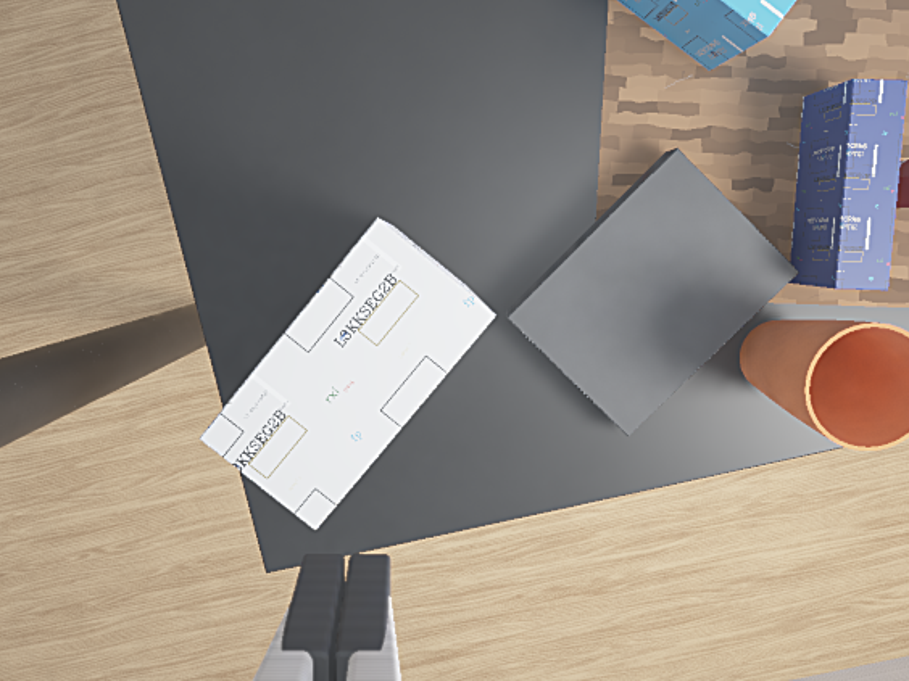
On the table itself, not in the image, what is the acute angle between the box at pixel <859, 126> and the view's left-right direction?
88°

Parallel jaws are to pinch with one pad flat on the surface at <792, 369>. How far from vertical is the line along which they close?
86°

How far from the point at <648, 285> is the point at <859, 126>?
17.8 cm

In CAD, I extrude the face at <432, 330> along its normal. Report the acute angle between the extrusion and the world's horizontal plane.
90°

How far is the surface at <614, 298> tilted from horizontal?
0°

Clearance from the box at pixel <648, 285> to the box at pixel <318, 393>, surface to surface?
3.7 cm

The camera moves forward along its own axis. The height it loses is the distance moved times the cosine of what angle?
9°

